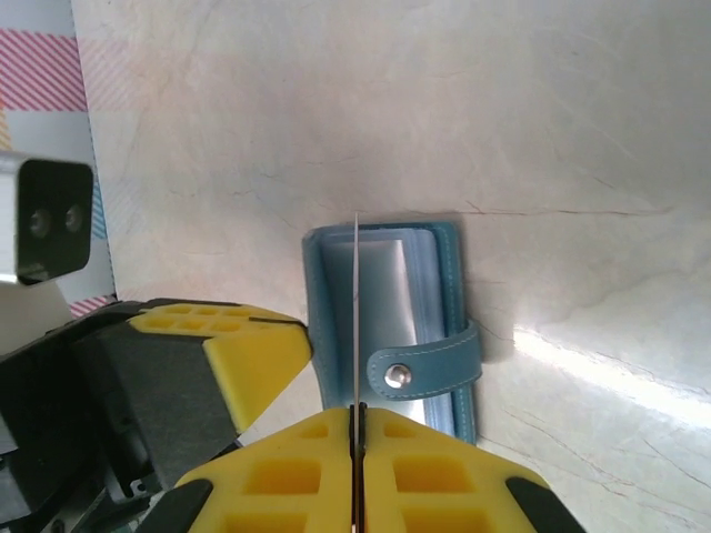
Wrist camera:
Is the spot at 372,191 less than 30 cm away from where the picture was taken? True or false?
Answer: True.
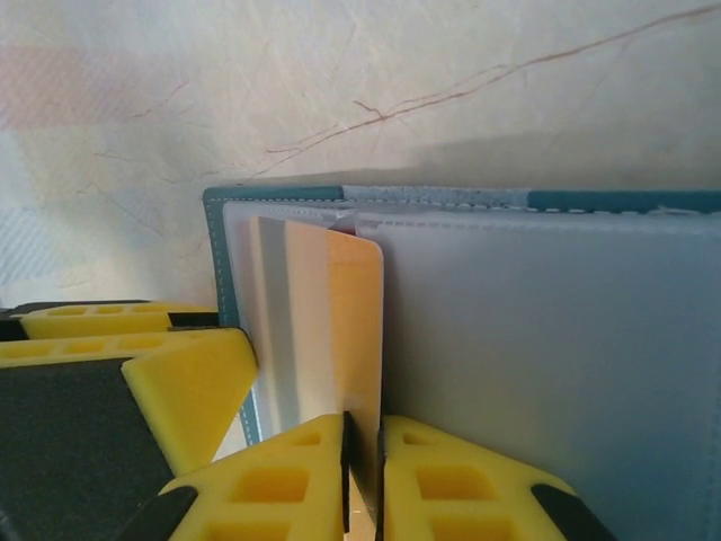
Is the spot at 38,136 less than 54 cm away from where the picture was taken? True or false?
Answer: True.
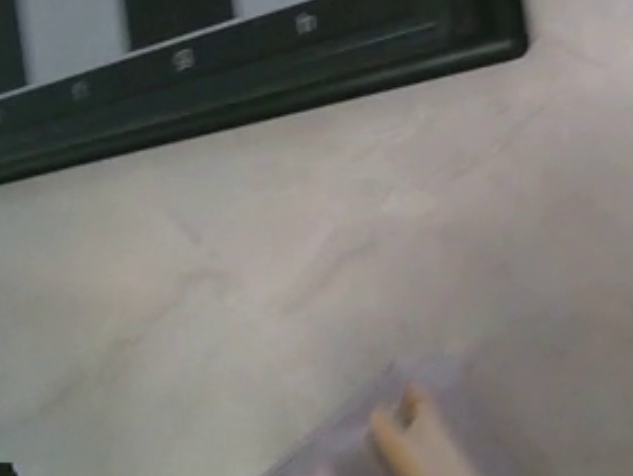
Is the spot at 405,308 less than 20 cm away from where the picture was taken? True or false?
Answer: False.
